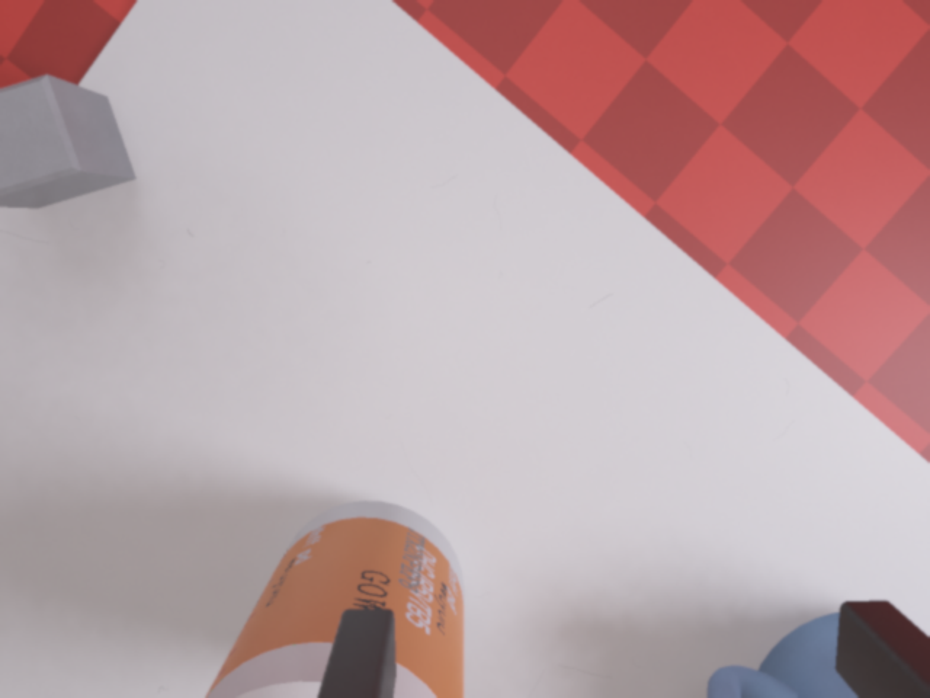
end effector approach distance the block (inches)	3.8
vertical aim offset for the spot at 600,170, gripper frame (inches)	3.3 up
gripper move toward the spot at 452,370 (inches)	1.1 to the left; 0.7 up; 5.3 forward
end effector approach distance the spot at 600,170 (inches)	5.4
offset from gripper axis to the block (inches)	5.3 to the left; 3.5 up
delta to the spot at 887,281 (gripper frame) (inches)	4.6 to the right; 1.9 up; 5.3 forward
